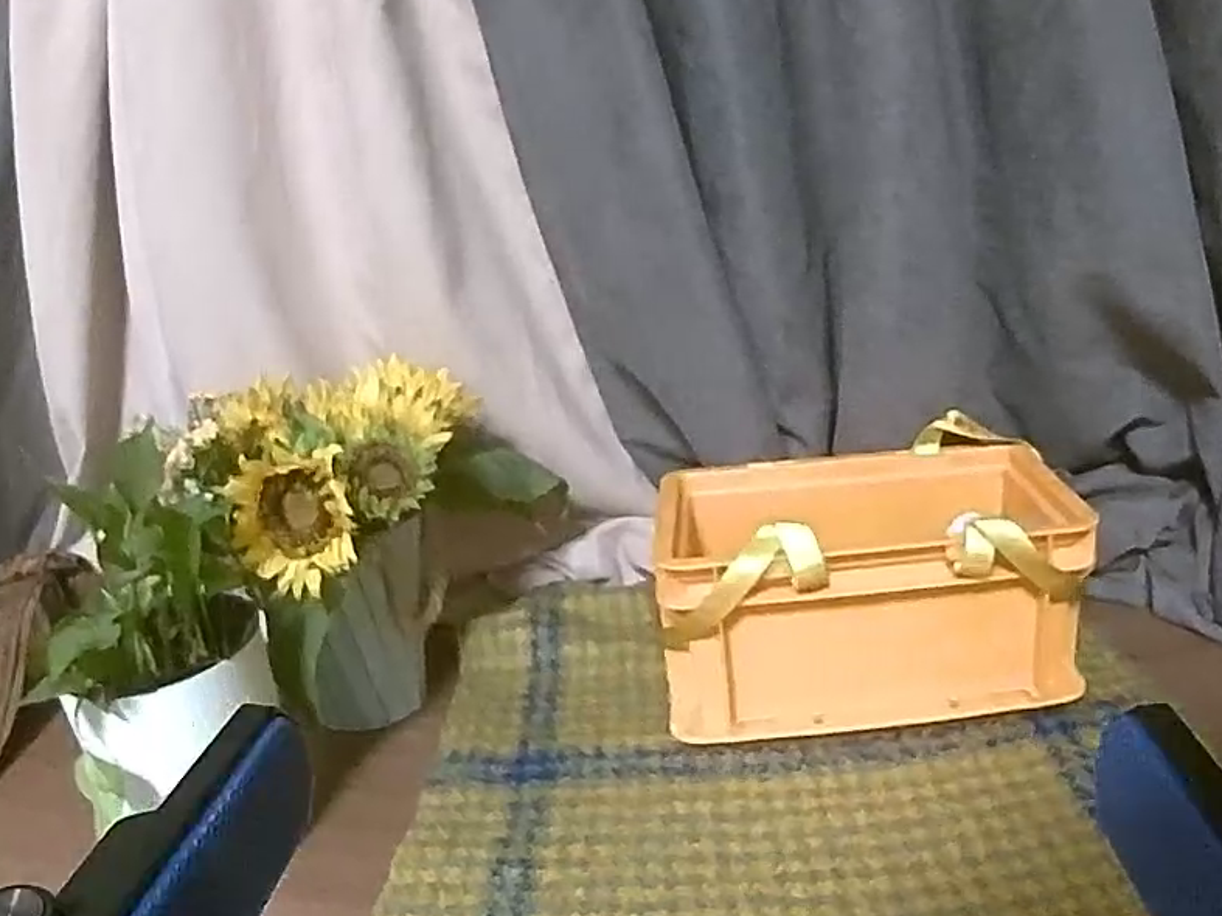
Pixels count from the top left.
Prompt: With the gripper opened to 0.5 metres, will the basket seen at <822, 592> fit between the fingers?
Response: Yes.

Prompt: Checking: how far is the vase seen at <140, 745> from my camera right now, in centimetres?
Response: About 43.7 centimetres.

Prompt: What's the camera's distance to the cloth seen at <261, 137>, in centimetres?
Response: About 69.2 centimetres.

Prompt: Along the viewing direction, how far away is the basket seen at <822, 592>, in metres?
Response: About 0.584 metres.

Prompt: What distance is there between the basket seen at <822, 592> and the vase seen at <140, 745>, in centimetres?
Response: About 41.4 centimetres.

